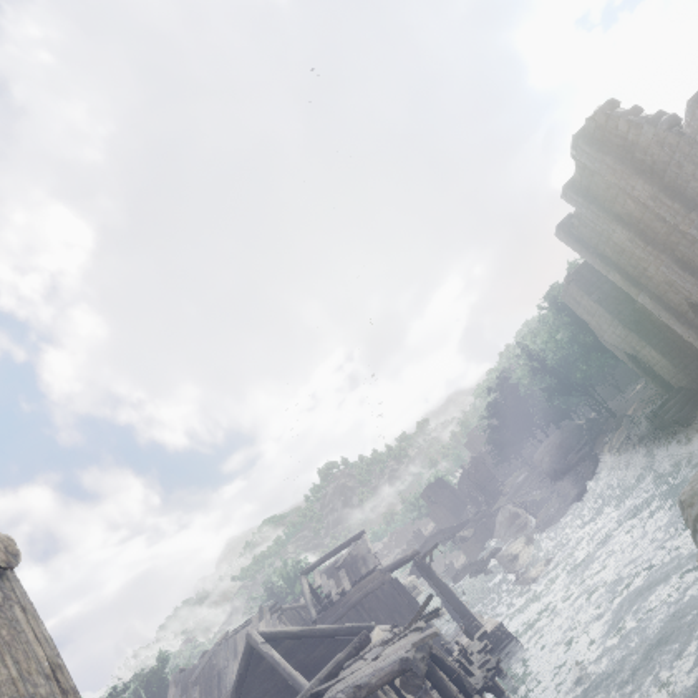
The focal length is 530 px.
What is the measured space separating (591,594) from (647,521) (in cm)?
481

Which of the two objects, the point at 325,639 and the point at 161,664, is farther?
the point at 161,664

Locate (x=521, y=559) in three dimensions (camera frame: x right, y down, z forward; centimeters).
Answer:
(1332, 1583, 4115)

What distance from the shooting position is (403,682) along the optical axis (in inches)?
546

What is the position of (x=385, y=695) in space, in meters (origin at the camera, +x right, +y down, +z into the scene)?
(1.25, 11.02, 17.85)

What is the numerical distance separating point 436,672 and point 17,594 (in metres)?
13.3

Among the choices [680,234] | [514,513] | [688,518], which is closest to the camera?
[688,518]

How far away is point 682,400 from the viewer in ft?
107

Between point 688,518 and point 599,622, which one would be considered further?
point 599,622

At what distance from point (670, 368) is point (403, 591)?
21.4 metres

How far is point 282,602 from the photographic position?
7244cm

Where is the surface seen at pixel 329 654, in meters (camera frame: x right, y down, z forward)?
(-0.71, 12.24, 22.53)

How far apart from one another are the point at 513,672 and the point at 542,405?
4195cm

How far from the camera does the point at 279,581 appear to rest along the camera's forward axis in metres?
75.1

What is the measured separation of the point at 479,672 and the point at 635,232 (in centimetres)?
1955

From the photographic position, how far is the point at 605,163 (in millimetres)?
21205

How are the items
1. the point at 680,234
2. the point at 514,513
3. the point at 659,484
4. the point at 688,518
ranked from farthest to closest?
the point at 514,513, the point at 659,484, the point at 680,234, the point at 688,518

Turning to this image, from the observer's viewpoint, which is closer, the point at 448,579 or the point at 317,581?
the point at 317,581

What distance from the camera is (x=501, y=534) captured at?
5469cm

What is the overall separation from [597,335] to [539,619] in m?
20.2

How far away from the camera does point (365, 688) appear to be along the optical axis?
13843 millimetres

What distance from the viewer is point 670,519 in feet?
79.9

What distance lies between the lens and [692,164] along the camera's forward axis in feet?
58.8
